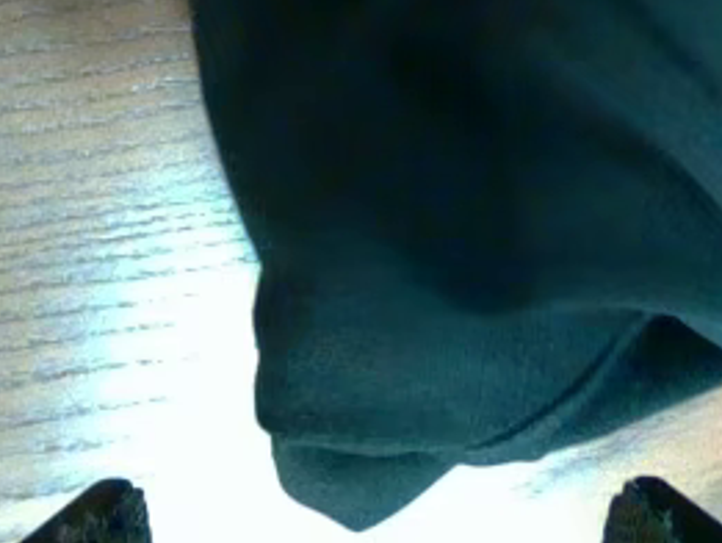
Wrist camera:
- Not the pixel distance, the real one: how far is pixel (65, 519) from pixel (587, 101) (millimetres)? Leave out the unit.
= 106
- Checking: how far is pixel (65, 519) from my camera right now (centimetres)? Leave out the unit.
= 8
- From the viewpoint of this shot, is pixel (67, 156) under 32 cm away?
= yes
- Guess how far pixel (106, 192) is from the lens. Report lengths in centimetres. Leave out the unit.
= 17
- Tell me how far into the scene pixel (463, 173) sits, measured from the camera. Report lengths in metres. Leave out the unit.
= 0.15
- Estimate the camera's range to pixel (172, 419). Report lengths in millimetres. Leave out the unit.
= 184
